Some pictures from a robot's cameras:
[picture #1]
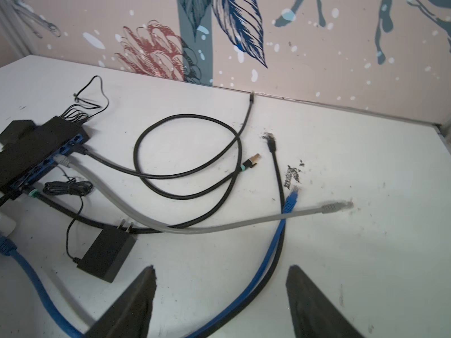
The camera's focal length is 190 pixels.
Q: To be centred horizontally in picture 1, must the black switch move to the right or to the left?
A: right
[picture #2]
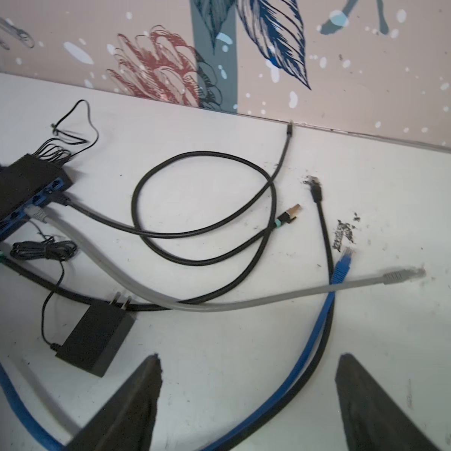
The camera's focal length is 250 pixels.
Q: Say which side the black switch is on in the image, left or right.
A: left
